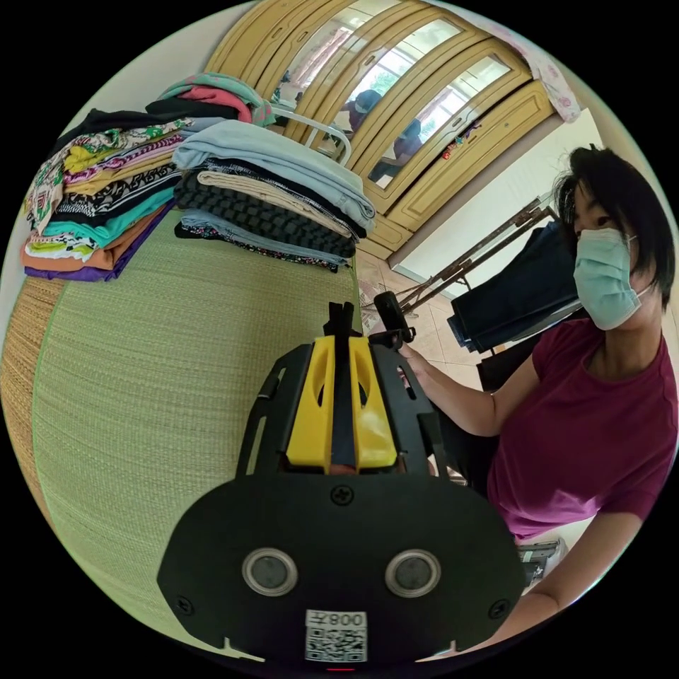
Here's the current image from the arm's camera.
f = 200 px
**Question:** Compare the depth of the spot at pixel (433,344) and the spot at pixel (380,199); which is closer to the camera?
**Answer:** The spot at pixel (380,199)

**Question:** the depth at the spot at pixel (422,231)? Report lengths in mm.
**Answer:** 1757 mm

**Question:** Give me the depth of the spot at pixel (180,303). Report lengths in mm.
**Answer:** 339 mm

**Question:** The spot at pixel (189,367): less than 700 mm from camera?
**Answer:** Yes

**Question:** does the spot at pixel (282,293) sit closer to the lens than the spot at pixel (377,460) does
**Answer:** No

